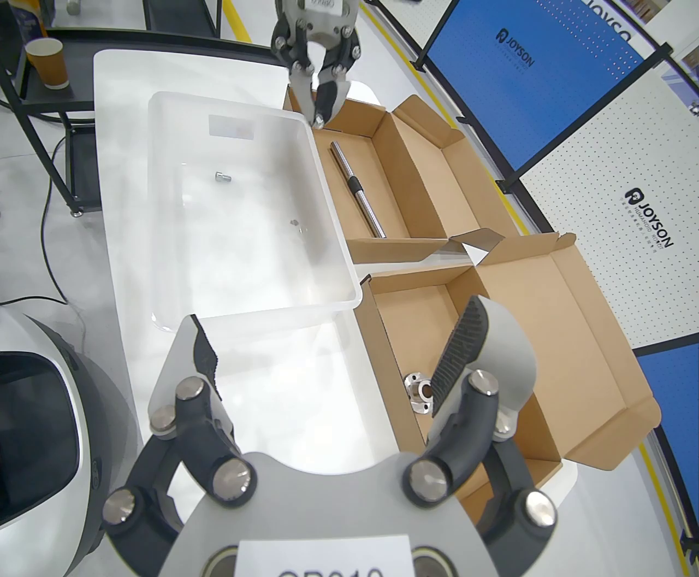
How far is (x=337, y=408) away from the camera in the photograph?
33.2cm

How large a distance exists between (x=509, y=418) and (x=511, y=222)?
58.6 centimetres

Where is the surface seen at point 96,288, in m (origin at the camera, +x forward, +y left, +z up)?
(0.805, 0.796, -0.016)

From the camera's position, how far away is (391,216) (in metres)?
0.503

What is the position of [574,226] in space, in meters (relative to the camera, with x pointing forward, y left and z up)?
(1.767, -1.639, 0.407)

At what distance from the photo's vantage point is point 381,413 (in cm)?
34.9

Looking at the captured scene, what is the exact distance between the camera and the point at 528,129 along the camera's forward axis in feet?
6.160

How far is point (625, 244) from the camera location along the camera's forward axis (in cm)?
152.9

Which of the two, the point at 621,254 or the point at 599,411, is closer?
the point at 599,411

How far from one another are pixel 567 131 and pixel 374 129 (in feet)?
6.435

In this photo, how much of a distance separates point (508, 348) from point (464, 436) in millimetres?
31

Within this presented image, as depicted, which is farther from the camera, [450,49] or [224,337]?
[450,49]

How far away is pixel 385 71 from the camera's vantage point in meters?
2.181

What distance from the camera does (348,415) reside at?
334 millimetres

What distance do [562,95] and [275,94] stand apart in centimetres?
219.2

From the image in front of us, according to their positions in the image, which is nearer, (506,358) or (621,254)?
(506,358)

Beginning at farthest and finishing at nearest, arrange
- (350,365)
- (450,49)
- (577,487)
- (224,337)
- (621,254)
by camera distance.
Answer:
(450,49), (621,254), (577,487), (350,365), (224,337)

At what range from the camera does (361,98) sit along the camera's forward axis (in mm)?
628

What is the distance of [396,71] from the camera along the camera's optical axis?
7.410 feet

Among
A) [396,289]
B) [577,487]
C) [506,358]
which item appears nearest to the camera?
[506,358]

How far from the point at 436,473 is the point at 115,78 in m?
0.654

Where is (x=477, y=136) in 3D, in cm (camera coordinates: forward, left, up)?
(226.6, -119.1, 132.0)

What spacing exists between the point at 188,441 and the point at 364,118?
2.019ft
